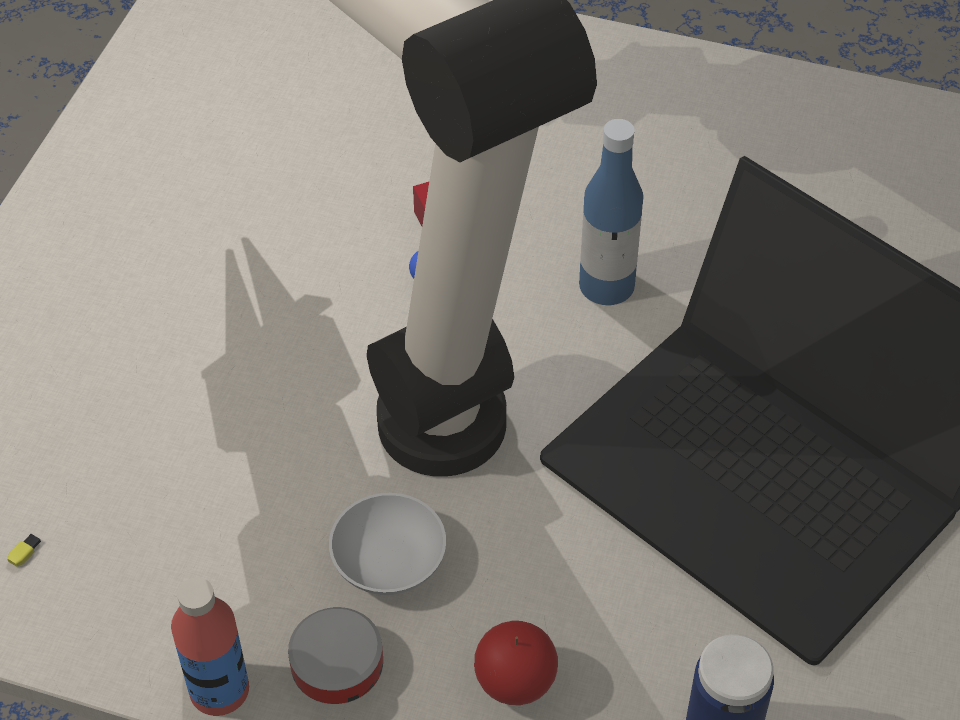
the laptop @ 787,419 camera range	1.81 metres.
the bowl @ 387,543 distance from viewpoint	1.73 metres.
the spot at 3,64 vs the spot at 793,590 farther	The spot at 3,64.
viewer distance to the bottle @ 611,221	1.81 metres.
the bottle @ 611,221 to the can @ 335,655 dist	0.52 metres.
